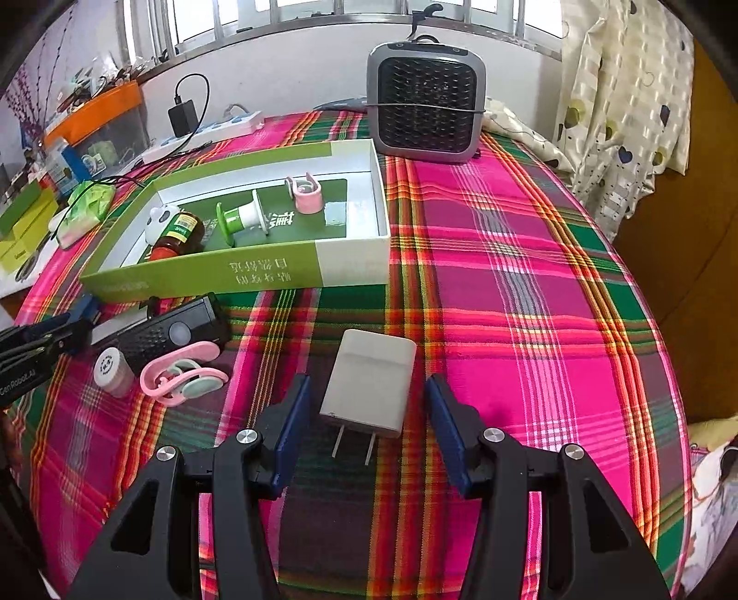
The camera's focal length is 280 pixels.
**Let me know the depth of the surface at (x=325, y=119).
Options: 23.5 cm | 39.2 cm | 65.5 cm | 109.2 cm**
39.2 cm

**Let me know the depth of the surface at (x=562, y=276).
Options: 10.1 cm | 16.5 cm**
16.5 cm

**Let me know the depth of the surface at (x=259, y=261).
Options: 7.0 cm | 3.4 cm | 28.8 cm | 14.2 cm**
14.2 cm

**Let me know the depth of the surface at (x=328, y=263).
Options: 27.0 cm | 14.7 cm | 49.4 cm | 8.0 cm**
14.7 cm

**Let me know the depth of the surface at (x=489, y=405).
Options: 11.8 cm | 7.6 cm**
11.8 cm

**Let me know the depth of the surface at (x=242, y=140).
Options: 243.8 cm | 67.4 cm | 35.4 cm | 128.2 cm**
35.4 cm

